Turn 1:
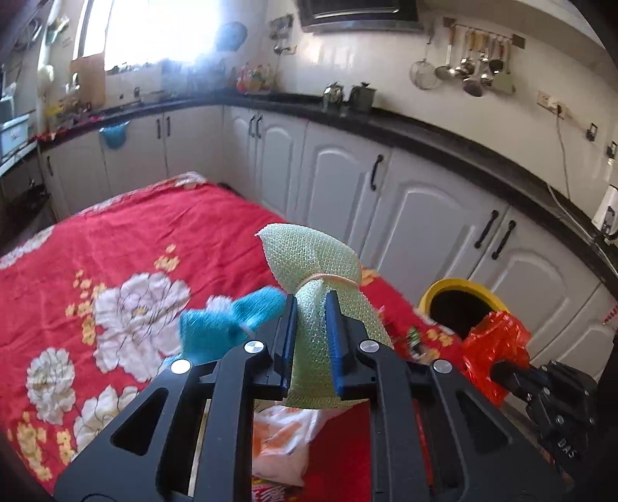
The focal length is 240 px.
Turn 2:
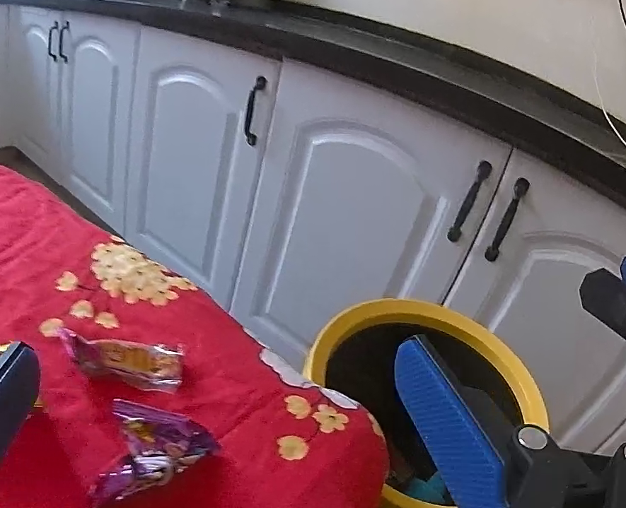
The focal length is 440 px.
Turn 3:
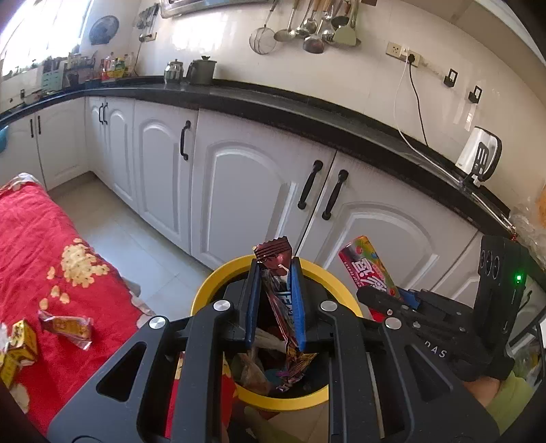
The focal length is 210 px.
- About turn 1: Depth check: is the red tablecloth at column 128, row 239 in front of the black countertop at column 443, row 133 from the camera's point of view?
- Yes.
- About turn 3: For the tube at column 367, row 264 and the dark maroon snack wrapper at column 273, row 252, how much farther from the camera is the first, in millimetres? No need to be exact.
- Around 61 millimetres deeper.
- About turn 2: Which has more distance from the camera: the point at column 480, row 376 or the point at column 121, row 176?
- The more distant is the point at column 121, row 176.
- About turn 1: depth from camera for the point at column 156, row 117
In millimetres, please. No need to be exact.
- Somewhere near 1055 millimetres.
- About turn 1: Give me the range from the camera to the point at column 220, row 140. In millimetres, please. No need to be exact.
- About 1451 millimetres from the camera.
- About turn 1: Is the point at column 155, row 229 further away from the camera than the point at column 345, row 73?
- No.
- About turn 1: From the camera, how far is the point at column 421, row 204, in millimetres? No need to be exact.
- 664 millimetres, roughly.
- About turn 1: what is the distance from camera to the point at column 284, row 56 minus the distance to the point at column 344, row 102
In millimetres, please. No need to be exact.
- That's about 334 millimetres.
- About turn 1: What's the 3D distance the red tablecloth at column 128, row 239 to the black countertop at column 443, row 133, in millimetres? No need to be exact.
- Estimated: 1297 millimetres.
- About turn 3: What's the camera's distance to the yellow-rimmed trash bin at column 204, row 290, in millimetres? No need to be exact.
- I'd say 291 millimetres.
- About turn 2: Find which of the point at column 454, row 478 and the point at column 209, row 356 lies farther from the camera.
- Farther: the point at column 209, row 356
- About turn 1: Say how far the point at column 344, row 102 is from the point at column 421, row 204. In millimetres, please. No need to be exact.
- approx 825 millimetres
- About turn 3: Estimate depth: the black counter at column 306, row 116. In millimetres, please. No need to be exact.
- Looks like 385 millimetres.
